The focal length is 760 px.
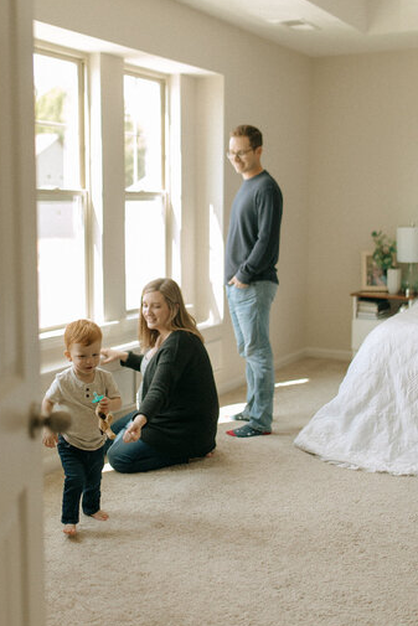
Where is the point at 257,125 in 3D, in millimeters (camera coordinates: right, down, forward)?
(357, -1380, 5565)

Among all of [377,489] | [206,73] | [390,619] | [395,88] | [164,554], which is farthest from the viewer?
[395,88]

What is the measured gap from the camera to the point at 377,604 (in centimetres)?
250

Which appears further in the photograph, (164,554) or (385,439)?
(385,439)

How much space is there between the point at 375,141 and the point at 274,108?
38.4 inches

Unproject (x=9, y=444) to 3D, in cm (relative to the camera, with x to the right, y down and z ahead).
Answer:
(-29, 19, 112)

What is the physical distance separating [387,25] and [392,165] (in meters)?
1.17

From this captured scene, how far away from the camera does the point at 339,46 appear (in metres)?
5.92

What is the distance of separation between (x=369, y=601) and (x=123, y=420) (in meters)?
1.87

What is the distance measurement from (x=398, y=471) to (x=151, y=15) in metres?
2.82

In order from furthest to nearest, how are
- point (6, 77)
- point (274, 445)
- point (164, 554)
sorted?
point (274, 445), point (164, 554), point (6, 77)

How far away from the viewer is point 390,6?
17.7 feet

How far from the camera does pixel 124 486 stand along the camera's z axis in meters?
3.55

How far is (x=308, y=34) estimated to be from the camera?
214 inches

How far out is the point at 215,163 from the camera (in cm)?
515

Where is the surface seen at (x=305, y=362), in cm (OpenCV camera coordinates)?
(82, 42, 640)

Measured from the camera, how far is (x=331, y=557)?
283cm

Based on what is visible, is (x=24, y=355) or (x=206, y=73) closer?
(x=24, y=355)

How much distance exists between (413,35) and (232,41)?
4.62ft

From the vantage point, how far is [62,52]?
4041 millimetres

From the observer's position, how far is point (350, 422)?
156 inches

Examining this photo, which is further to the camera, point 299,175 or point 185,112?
point 299,175

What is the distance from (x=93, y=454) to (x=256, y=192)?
6.07 ft
